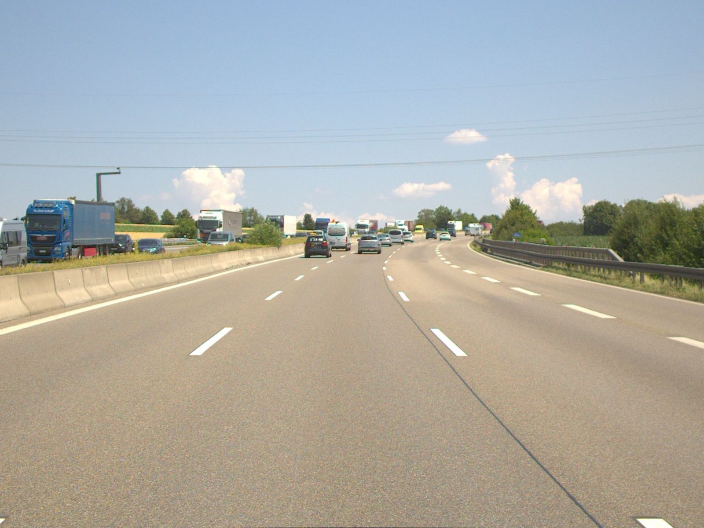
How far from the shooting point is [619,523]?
8416 mm

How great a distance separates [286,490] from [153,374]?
8.11 metres

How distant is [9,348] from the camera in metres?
20.7

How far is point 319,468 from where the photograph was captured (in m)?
10.2

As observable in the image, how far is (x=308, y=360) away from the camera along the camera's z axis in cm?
1922

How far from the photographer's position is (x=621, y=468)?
10406 mm

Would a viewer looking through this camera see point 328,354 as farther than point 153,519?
Yes

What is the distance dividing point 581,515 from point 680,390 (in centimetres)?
776

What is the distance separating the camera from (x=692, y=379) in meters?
17.2

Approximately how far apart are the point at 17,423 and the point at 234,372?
5166 millimetres

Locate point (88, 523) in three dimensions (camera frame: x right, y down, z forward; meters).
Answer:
(-1.44, 1.41, 8.24)

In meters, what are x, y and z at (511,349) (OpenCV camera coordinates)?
(2.28, 1.21, 21.58)

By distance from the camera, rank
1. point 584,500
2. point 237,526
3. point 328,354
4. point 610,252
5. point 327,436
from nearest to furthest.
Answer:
point 237,526 < point 584,500 < point 327,436 < point 328,354 < point 610,252

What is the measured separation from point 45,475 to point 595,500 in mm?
3568

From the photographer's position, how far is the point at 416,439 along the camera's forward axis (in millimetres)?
11702

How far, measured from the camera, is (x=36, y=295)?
29.7 meters

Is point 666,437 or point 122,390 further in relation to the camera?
point 122,390

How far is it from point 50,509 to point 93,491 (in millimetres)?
643

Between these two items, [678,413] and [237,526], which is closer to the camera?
[237,526]

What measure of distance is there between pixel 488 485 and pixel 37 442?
12.3 ft

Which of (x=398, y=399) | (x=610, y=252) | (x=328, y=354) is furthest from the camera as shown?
(x=610, y=252)

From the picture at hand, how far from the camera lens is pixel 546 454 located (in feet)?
36.3

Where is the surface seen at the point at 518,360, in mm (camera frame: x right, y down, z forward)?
(2153, 1241, 19547)
